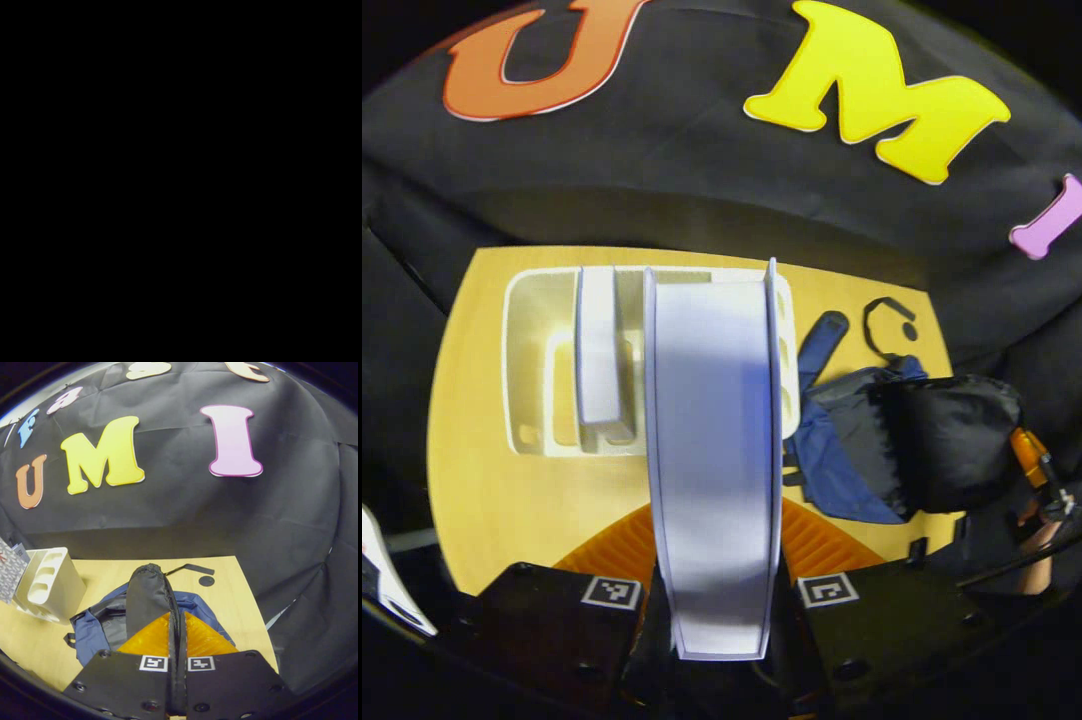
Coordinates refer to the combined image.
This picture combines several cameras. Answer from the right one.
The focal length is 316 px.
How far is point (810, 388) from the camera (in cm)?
53.6
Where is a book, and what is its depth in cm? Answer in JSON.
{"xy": [712, 450], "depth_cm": 9.7}
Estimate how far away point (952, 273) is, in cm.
60.4
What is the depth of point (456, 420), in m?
0.36
